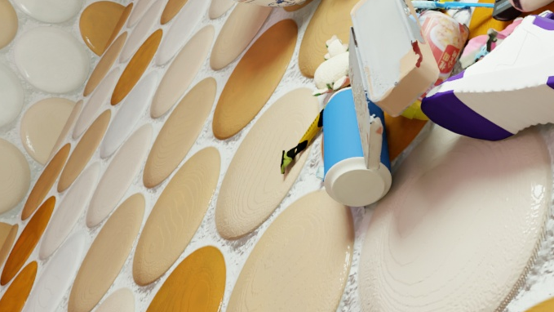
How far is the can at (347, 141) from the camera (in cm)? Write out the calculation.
Opposite edges: (350, 87), (354, 207)
True size across the view ~ 14.6 cm
Size in pixels = sqrt((354 - 350)**2 + (207 - 87)**2) = 120 px
Focal length ~ 750 px
Depth = focal length * true size / size in pixels = 750 * 14.6 / 120 = 91.2 cm
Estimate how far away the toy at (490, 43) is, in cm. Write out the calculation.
Opposite edges: (459, 60), (522, 18)
True size across the view ~ 8.4 cm
Size in pixels = sqrt((522 - 459)**2 + (60 - 18)**2) = 76 px
Depth = focal length * true size / size in pixels = 750 * 8.4 / 76 = 82.9 cm
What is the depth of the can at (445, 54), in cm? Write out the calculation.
Opposite edges: (444, 12), (425, 120)
True size across the view ~ 13.4 cm
Size in pixels = sqrt((444 - 425)**2 + (120 - 12)**2) = 110 px
Depth = focal length * true size / size in pixels = 750 * 13.4 / 110 = 91.4 cm
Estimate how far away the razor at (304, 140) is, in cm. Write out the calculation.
Opposite edges: (322, 117), (280, 168)
True size across the view ~ 9.8 cm
Size in pixels = sqrt((322 - 280)**2 + (168 - 117)**2) = 66 px
Depth = focal length * true size / size in pixels = 750 * 9.8 / 66 = 111.4 cm
